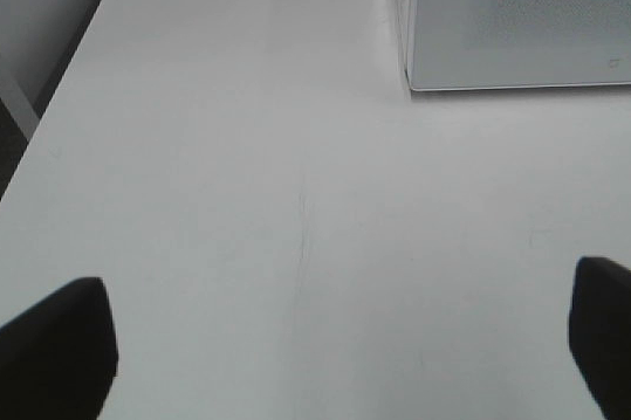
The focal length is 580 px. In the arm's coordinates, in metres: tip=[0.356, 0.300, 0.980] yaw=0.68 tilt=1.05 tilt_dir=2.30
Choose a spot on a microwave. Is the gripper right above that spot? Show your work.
Microwave: pixel (557, 1)
Going straight down, the gripper lands: below the image
Error right in the image ≈ 0.157 m
Error up in the image ≈ 0.339 m
Image right, in the arm's axes = (cos(yaw), sin(yaw)) = (cos(0.68), sin(0.68)) = (0.778, 0.629)
Image up, in the arm's axes = (-sin(yaw), cos(yaw)) = (-0.629, 0.778)
Move = error right * image right + error up * image up = 0.157 * (0.778, 0.629) + 0.339 * (-0.629, 0.778) = (-0.091, 0.362) m
New position = tip + move = (0.356, 0.300) + (-0.091, 0.362) = (0.265, 0.662) m
Distance to move = sqrt((-0.091)^2 + 0.362^2) = 0.373 m
Lined up (within 0.02 m)? 0.373 >= 0.02, so no
